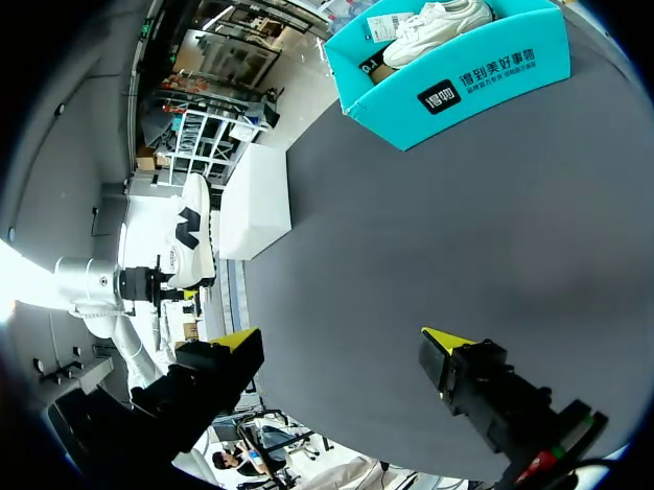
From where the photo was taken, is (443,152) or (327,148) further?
(327,148)

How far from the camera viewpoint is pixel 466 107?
0.796ft

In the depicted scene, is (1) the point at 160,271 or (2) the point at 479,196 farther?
(1) the point at 160,271

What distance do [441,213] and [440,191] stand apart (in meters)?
0.037

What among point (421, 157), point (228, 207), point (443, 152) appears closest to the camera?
point (443, 152)

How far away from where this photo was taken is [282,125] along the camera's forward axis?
2.704 metres

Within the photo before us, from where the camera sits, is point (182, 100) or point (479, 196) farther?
point (182, 100)

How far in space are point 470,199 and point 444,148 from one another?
101mm

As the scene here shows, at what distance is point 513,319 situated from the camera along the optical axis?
20.8cm

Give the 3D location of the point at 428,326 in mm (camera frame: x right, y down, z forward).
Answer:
(165, 133, 313)

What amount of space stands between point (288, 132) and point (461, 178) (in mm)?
2705

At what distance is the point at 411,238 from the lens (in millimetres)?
355

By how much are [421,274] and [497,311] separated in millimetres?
142

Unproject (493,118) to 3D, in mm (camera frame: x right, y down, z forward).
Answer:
(261, -208, 231)

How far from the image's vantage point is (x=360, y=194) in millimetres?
450

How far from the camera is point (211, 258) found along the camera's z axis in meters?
0.434

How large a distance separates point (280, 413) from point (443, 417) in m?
2.007

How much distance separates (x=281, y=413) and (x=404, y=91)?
235.8 cm

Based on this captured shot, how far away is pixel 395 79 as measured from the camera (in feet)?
0.695

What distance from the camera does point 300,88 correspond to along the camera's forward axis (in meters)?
2.477

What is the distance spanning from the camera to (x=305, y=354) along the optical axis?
57.8 centimetres

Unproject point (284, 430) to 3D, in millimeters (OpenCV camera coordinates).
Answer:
(-527, 2091, 1790)

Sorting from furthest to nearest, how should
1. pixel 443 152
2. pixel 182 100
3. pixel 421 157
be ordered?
pixel 182 100 → pixel 421 157 → pixel 443 152
